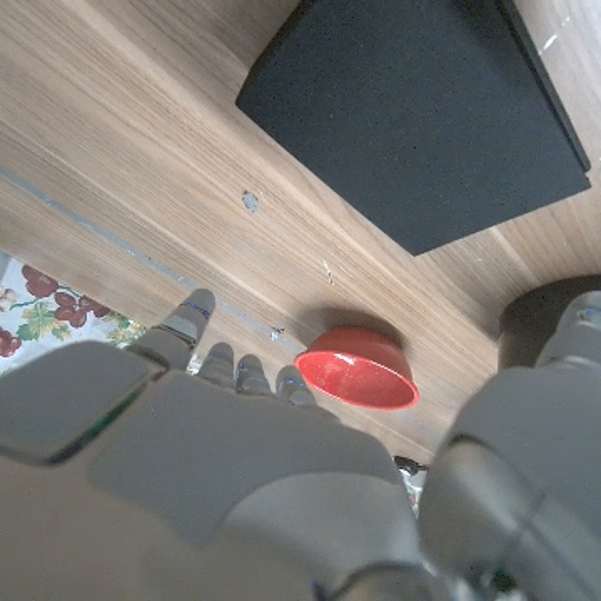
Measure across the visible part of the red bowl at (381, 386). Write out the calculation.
Real size ≈ 14.9 cm
Edges: (311, 344), (418, 392)
Apparent size = √((418 - 311)² + (392 - 344)²) = 117 px
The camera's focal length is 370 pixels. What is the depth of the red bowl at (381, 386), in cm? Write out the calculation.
Distance = focal length × real size / apparent size = 370 × 14.9 / 117 = 47.1 cm
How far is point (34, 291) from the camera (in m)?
0.611
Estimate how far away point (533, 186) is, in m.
0.226
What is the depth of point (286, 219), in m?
0.343
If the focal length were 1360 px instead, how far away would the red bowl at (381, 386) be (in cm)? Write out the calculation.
Distance = focal length × real size / apparent size = 1360 × 14.9 / 117 = 173.2 cm
